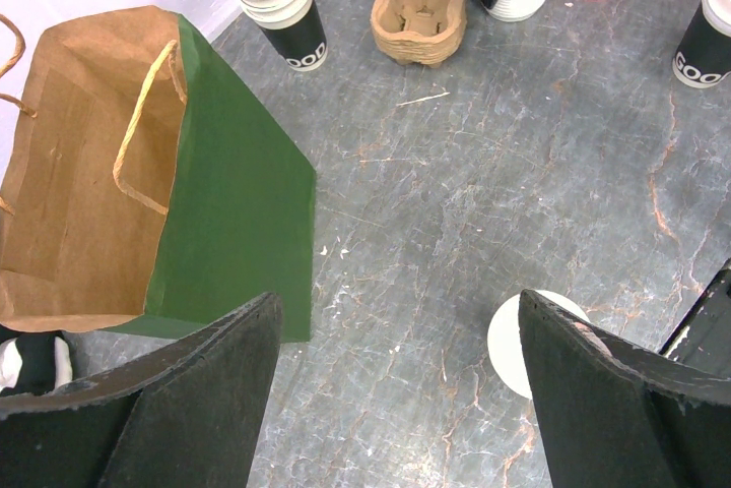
Operator: What's the forward offset of the bag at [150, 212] from the fingertips along the tool axis in millimetres?
Robot: 206mm
Operator: Check: the bag lies to the left of the end effector?
Robot: yep
